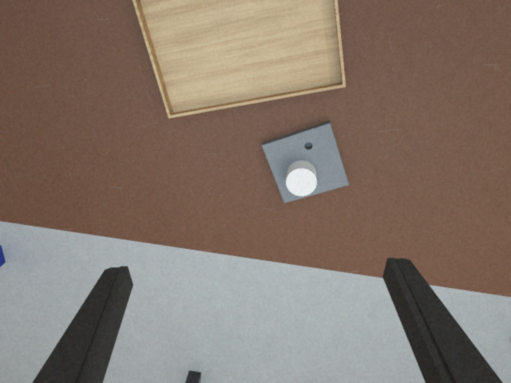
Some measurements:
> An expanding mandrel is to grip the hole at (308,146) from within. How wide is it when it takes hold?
roughly 0.7 cm
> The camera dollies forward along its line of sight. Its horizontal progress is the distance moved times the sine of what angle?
roughly 28 degrees
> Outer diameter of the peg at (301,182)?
roughly 2.8 cm
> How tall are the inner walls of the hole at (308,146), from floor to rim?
roughly 0.7 cm
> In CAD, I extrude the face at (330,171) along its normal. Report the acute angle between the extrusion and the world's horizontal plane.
roughly 90 degrees
